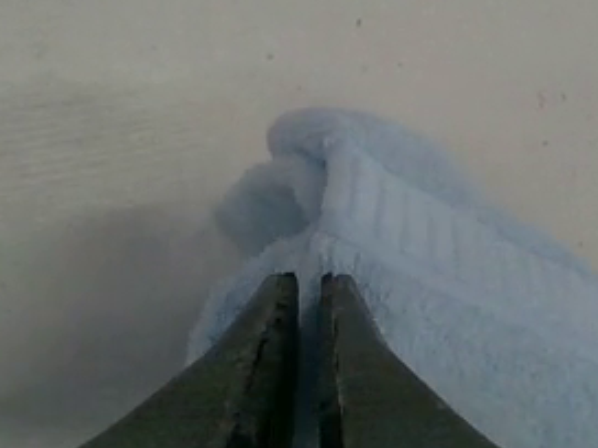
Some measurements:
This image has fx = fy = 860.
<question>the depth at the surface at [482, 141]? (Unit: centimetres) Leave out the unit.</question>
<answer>35.7</answer>
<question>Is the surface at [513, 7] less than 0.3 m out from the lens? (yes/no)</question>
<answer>No</answer>
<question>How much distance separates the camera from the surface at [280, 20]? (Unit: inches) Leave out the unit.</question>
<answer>12.3</answer>
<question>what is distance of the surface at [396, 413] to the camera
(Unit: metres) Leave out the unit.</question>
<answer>0.087</answer>
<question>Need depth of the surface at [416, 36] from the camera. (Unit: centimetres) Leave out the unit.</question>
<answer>34.5</answer>
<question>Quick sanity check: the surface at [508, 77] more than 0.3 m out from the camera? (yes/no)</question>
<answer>Yes</answer>
